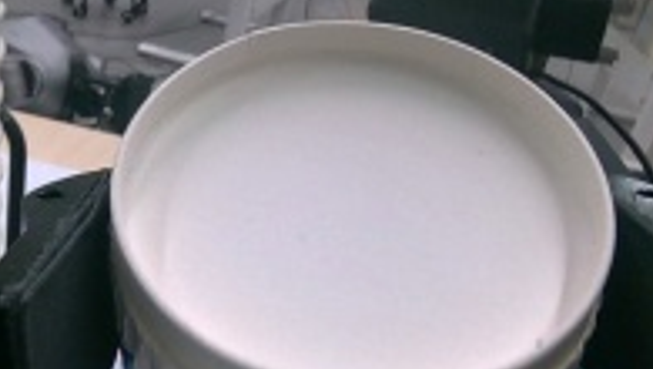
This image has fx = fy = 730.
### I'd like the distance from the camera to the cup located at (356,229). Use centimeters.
It's 9 cm away.

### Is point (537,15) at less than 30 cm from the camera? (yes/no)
yes

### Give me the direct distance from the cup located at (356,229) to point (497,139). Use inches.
Estimated: 1 in.

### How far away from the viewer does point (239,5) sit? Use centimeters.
Its depth is about 276 cm.

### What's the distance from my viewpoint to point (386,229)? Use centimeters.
Close to 9 cm.

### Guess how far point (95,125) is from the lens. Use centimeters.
200 cm from the camera.

